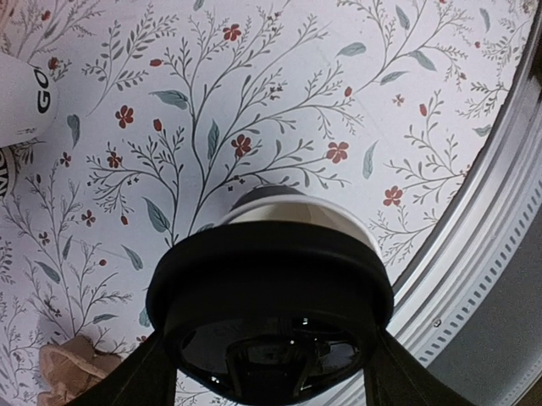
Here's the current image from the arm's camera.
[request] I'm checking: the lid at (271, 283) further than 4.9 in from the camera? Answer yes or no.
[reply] no
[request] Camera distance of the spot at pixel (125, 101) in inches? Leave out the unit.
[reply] 7.8
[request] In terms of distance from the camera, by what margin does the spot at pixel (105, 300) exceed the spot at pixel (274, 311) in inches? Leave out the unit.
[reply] 6.7
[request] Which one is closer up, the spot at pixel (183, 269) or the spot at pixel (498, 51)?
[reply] spot at pixel (183, 269)
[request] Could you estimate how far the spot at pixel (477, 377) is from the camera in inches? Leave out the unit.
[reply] 11.9
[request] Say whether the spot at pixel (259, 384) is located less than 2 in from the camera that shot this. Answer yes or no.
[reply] no
